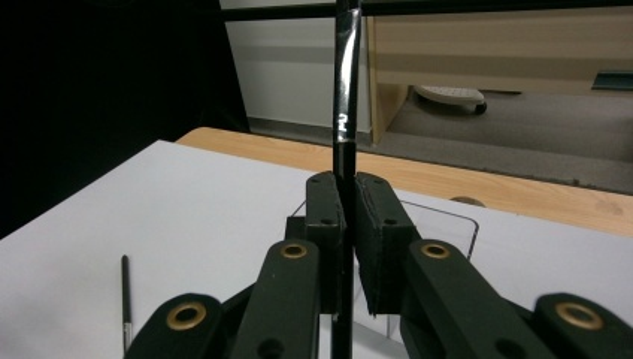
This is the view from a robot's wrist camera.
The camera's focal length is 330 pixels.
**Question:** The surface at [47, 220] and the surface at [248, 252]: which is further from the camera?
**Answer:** surface at [47, 220]

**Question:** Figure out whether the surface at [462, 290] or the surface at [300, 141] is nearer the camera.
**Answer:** surface at [462, 290]

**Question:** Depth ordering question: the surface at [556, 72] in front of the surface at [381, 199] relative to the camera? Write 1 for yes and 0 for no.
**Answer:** 0

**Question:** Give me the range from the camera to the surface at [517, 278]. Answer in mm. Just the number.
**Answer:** 293

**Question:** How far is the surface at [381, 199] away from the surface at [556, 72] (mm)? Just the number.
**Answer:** 1387

